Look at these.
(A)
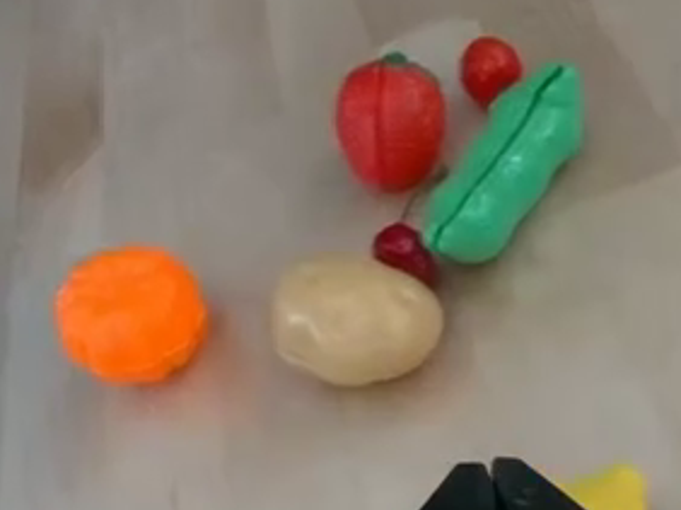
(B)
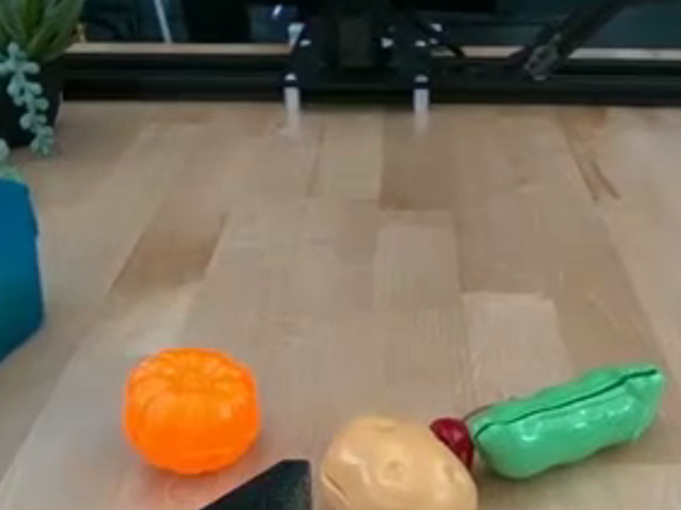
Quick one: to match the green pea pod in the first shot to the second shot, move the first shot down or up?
down
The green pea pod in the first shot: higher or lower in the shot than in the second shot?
higher
